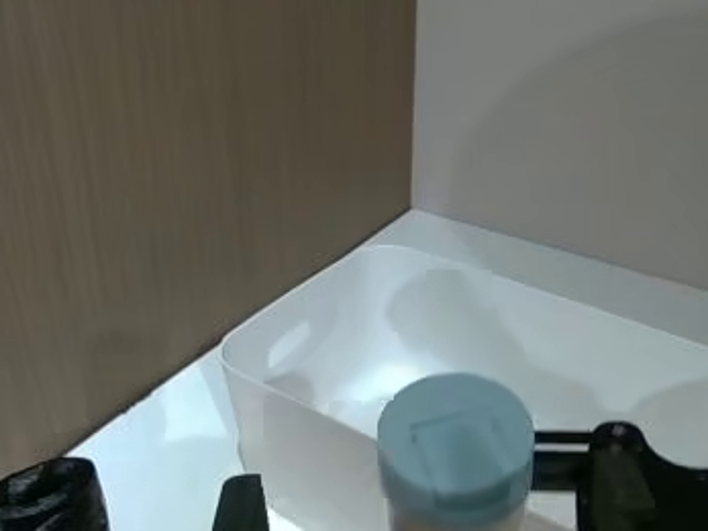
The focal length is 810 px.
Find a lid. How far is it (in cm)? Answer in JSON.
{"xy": [456, 436], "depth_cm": 25.1}
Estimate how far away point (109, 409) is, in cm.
62.2
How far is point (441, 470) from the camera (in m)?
0.24
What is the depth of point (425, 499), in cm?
23.7
